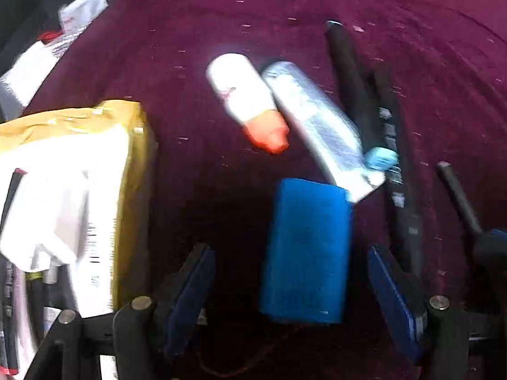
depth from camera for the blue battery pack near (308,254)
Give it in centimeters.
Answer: 11.5 cm
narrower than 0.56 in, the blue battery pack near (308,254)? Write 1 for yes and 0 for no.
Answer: 0
